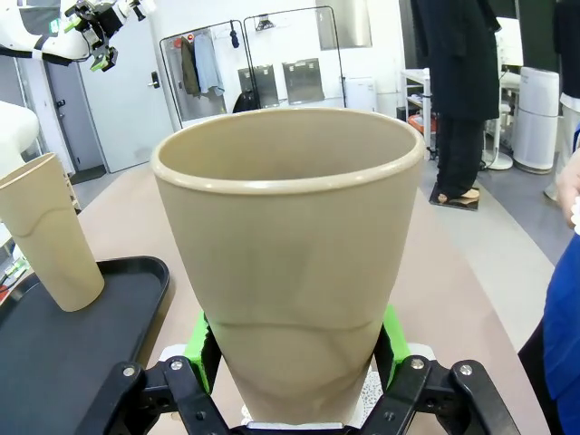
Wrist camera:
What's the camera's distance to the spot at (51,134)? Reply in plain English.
Looks like 3.75 meters.
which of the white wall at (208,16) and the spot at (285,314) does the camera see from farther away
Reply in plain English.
I'd go with the white wall at (208,16).
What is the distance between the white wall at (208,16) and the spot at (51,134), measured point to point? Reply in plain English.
I get 2.84 meters.
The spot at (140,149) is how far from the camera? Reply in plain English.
Close to 3.87 meters.
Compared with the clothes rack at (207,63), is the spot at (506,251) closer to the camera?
Yes
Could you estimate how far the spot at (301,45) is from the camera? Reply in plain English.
Roughly 3.34 meters from the viewpoint.
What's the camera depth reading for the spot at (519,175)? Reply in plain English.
2.21 meters or so.
